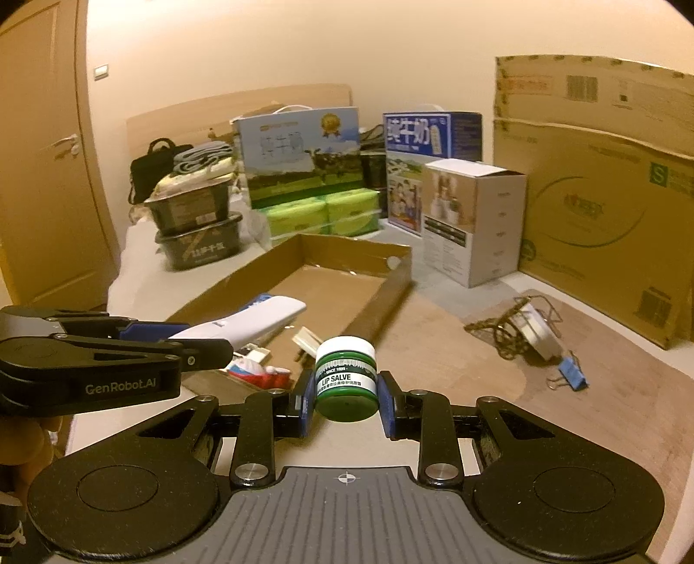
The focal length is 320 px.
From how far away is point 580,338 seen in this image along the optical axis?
352 millimetres

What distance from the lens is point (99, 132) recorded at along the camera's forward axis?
1.13 meters

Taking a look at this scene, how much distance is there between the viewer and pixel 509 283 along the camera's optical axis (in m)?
0.49

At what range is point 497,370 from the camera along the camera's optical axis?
0.33 metres

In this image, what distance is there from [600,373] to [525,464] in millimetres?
363

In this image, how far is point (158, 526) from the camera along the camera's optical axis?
1.44 inches

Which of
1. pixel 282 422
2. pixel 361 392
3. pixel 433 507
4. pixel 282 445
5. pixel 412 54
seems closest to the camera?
pixel 433 507

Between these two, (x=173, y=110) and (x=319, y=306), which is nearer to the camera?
(x=319, y=306)

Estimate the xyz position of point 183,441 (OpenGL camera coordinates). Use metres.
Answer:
(-0.037, -0.033, -0.063)

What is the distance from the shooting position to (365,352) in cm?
13.6

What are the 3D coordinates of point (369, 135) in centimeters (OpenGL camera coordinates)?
(11.7, 82.6, -148.6)

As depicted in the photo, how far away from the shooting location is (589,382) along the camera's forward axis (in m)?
0.28

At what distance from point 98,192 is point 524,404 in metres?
1.89

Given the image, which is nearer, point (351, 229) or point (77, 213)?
point (351, 229)

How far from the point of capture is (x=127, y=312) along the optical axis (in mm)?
506

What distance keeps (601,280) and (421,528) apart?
505 millimetres

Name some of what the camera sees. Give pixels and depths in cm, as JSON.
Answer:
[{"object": "red-white-and-blue packet", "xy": [256, 372], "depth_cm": 30.1}, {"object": "white lid", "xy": [346, 346], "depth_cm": 13.7}, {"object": "blue binder clip", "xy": [572, 375], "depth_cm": 28.7}, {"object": "small white-and-tan block", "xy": [306, 341], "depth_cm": 33.6}, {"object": "brown mat", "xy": [607, 390], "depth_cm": 26.9}, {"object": "bare tabletop", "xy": [433, 347], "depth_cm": 37.6}]

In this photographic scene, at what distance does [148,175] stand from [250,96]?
0.68 metres
